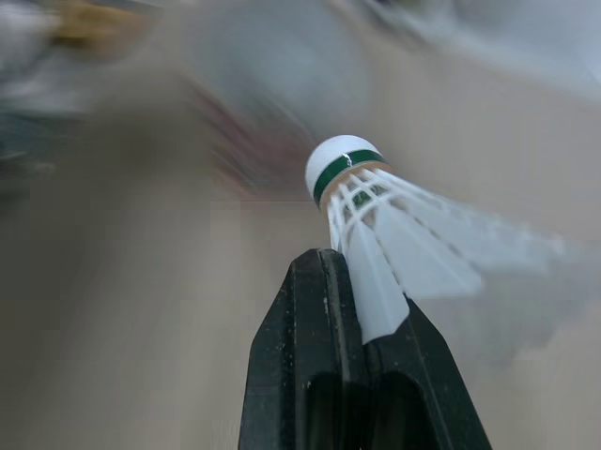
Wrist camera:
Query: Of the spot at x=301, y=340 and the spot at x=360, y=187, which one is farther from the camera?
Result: The spot at x=360, y=187 is more distant.
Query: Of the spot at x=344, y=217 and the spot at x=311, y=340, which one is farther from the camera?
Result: The spot at x=344, y=217 is more distant.
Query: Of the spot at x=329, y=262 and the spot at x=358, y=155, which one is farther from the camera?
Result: The spot at x=358, y=155 is more distant.
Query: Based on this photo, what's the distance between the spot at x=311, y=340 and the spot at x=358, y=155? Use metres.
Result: Around 0.064m.
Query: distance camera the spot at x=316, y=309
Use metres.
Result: I'd say 0.066m.
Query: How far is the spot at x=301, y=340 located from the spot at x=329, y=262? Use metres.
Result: About 0.022m apart.
